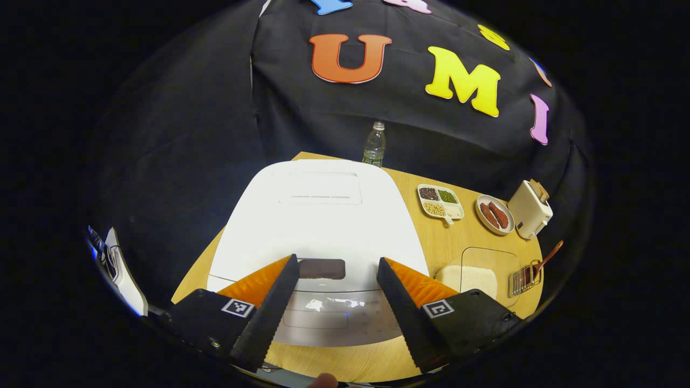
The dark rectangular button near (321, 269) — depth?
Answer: 152mm.
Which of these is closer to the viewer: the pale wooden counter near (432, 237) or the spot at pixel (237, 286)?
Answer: The spot at pixel (237, 286).
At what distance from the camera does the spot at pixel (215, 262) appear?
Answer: 135mm.
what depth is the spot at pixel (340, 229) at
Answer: 193mm.
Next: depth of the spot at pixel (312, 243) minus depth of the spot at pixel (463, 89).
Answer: -211mm.
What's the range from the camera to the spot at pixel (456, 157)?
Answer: 562mm.
